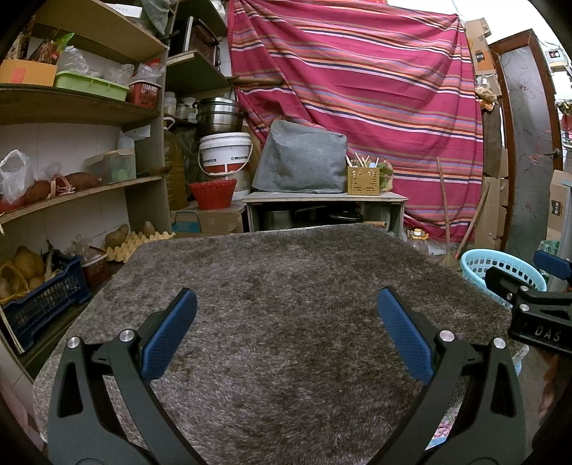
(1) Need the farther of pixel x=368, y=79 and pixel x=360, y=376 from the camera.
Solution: pixel x=368, y=79
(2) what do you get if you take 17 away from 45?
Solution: 45 minus 17 is 28.
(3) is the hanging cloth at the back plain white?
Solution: no, it's pink with stripes
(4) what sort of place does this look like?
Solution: it looks like a cluttered storage room or pantry with a big covered table in the middle.
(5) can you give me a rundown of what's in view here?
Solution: a big table with a mottled grey-brown cover fills the middle, with black and blue gripper fingers reaching in from the bottom. there are cluttered shelves on the left and a pink striped cloth hanging at the back. a light blue basket sits off to the right, near some cardboard boxes and a dark-framed door.
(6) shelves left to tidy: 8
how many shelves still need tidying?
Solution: 8 shelves
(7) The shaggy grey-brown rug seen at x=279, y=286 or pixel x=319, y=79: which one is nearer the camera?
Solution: shaggy grey-brown rug seen at x=279, y=286
